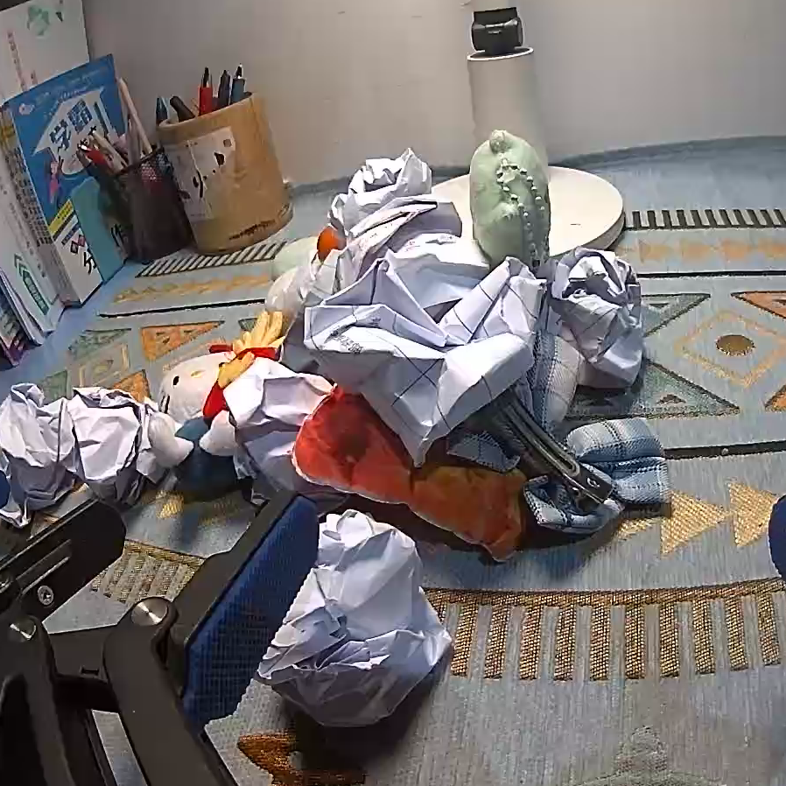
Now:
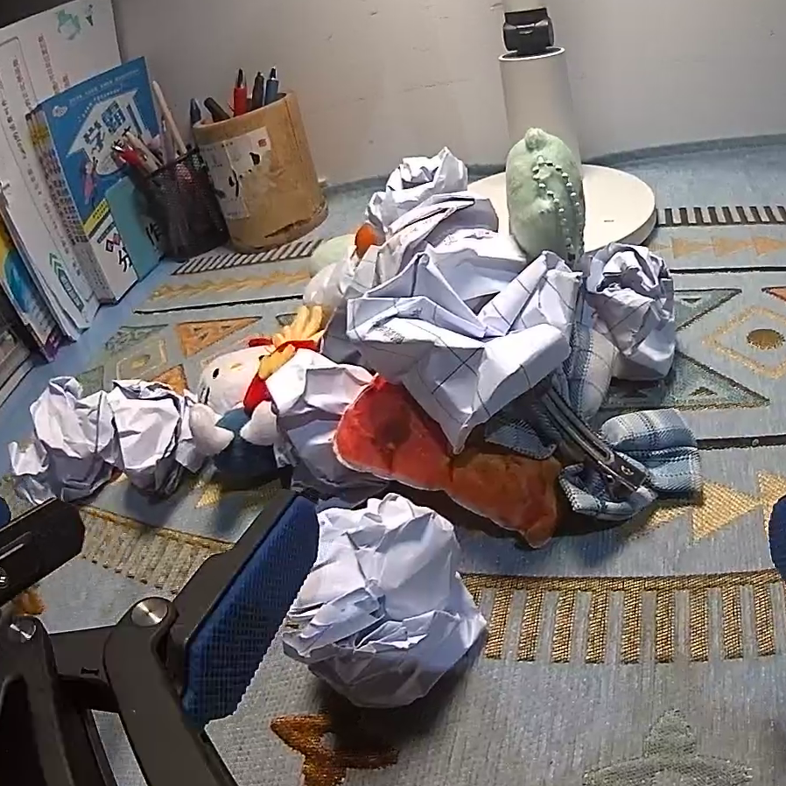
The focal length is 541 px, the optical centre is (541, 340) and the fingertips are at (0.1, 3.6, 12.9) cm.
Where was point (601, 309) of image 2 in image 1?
[567, 315]
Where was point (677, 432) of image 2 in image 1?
[644, 442]
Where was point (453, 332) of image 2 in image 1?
[413, 341]
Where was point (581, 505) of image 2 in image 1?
[546, 519]
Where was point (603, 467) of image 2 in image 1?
[568, 479]
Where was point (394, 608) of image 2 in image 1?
[355, 628]
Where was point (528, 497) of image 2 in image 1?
[491, 511]
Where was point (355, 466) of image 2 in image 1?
[315, 479]
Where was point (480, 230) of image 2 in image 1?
[442, 235]
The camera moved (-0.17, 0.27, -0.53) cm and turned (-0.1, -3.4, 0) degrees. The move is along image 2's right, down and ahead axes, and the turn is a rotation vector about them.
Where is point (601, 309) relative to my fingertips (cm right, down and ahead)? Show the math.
Same point in image 1: (567, 315)
Lens distortion: small
With the camera's turn undone = (567, 315) rotated by (0.1, 3.4, 0) degrees = (599, 314)
Parallax in y = 314 − 309 = 5 px, too small to triangulate
Estimated depth ≈ 21.2 cm
Right of the camera = (x − centre x) × depth / focal length = (601 − 541) × 21.2 / 541 = 2.4 cm
Down from the camera = (y − centre y) × depth / focal length = (309 − 340) × 21.2 / 541 = -1.2 cm
From the fingertips = (right, down, depth) − fingertips = (2.4, -1.2, 21.2) − (0.1, 3.6, 12.9) = (2.3, -4.8, 8.3) cm
Would the fingertips close on that exact spot? no
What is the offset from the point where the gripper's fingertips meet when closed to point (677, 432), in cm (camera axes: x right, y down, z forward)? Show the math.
Same point in image 1: (644, 442)
Lens distortion: small
With the camera's turn undone = (644, 442) rotated by (0.1, 3.4, 0) degrees = (678, 442)
Parallax in y = 442 − 432 = 10 px
Pixels from centre = 442 − 340 = 102 px
Depth = (focal length × move down − pixels from centre × move ahead) / parallax = (541 × 0.27 − 102 × (-0.53)) / 10 = (146.07 − (-54.06)) / 10 = 200.13 / 10 = 20.0 cm
Right of the camera ≈ 5.2 cm
Down from the camera ≈ 3.5 cm
From the fingertips = (right, down, depth) − fingertips = (5.2, 3.5, 20.0) − (0.1, 3.6, 12.9) = (5.1, -0.1, 7.1) cm
Would the fingertips close on that exact spot? no
